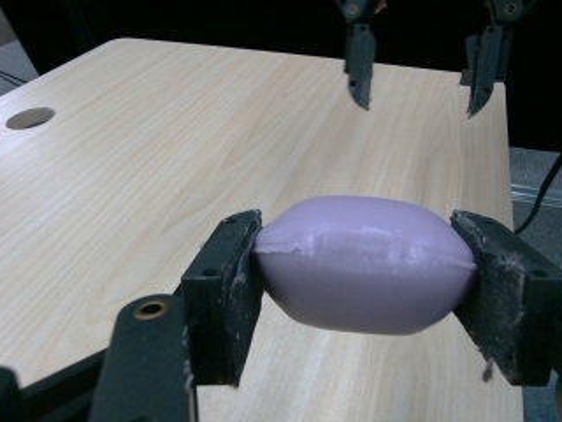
wondering how long the purple soap bar is
Answer in mm. Just the number.
47

From this photo, how wide is the purple soap bar in mm? Just the number.
31

